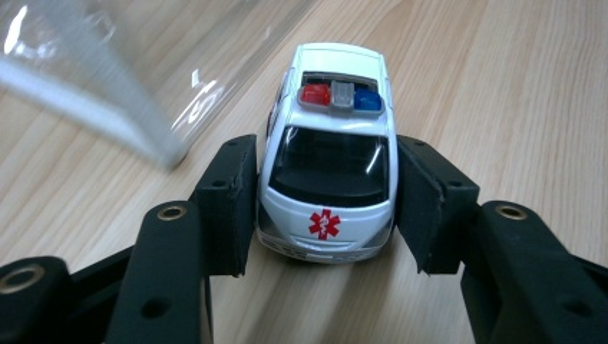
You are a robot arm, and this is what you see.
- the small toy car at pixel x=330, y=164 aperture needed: 3.6cm
